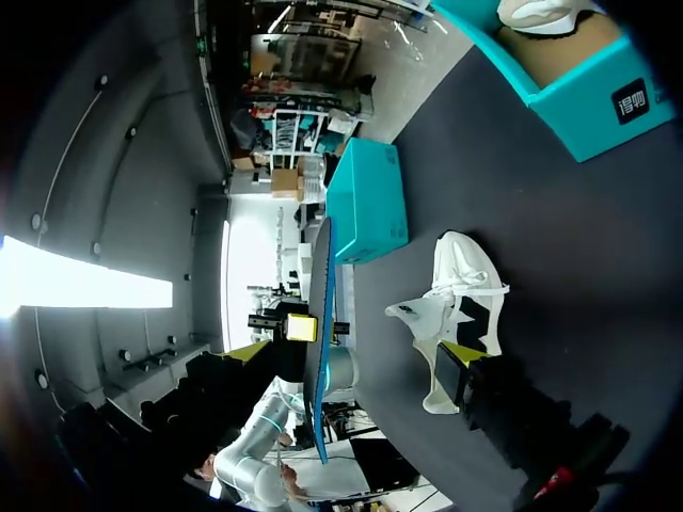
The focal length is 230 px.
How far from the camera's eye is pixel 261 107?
7.978 feet

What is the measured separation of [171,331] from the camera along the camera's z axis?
2.882 metres

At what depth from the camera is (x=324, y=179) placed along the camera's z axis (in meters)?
1.594

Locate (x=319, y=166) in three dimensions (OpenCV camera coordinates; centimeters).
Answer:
(-50.0, -130.8, 283.7)

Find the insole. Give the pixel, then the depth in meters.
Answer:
[321,321], 0.172 meters

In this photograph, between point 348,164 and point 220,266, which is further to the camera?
point 220,266

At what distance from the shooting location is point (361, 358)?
895 mm

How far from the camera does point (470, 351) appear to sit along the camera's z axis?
0.088m

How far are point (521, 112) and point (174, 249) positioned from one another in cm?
471.7

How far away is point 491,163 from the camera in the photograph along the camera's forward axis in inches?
11.31

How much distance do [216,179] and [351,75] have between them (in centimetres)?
371.8

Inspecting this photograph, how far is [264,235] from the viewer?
14.724 ft

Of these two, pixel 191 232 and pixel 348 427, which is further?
pixel 191 232

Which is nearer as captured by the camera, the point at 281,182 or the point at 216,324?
the point at 281,182

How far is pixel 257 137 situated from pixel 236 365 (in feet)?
12.777

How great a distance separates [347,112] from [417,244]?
9.965 feet

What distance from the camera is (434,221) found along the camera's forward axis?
44.8cm

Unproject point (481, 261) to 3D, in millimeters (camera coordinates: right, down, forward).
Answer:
(182, -1, 290)

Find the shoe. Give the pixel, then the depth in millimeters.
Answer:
[459, 309], 280 millimeters
